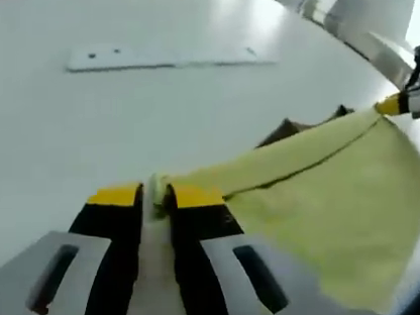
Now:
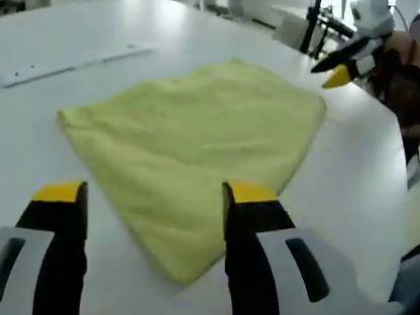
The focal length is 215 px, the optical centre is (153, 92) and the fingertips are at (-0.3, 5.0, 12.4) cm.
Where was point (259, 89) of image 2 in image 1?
[393, 158]
